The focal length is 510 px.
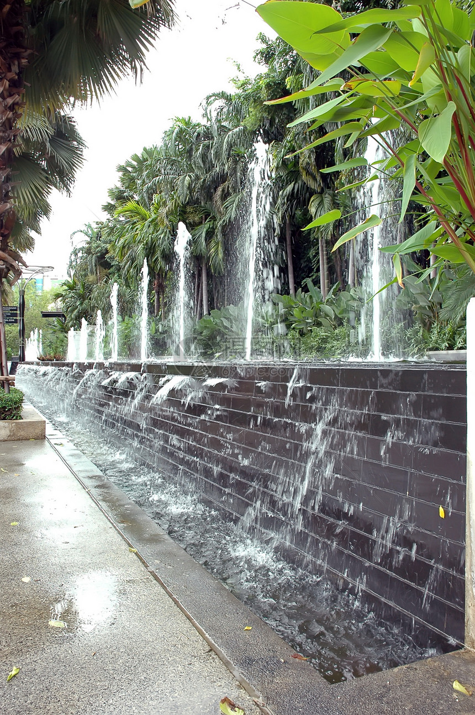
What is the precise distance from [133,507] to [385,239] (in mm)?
9668

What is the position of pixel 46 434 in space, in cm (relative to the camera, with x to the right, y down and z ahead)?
(-291, 118, 784)

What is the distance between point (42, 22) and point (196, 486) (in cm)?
629

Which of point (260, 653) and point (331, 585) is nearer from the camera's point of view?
point (260, 653)

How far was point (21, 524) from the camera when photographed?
340 centimetres

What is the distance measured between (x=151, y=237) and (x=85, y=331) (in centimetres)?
1280

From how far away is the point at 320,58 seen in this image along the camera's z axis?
1.40 meters

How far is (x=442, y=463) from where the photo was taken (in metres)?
2.14

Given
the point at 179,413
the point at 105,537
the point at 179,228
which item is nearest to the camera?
the point at 105,537

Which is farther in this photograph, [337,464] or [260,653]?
[337,464]

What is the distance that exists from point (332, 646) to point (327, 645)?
0.03 meters

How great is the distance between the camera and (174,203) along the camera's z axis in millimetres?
23719

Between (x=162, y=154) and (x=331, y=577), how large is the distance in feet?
85.7

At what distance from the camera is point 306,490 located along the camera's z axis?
3.13 metres

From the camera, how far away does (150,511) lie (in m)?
4.55

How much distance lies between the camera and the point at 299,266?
71.8ft

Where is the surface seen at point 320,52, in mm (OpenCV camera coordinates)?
(215, -793, 1335)

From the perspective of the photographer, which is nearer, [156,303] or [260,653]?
[260,653]

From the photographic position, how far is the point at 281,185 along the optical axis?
58.3ft

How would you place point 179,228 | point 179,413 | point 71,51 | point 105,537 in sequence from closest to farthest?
point 105,537
point 179,413
point 71,51
point 179,228

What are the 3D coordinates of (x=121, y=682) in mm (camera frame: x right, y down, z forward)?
(-377, 1057, 1672)

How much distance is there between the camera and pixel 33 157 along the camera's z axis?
386 inches

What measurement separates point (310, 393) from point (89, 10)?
6276 millimetres
